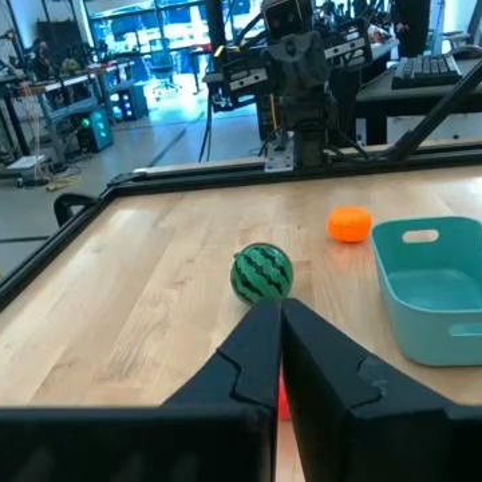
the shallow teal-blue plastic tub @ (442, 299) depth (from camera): 16 inches
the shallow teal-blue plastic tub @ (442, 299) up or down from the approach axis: down
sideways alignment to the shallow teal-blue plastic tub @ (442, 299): 7 inches right
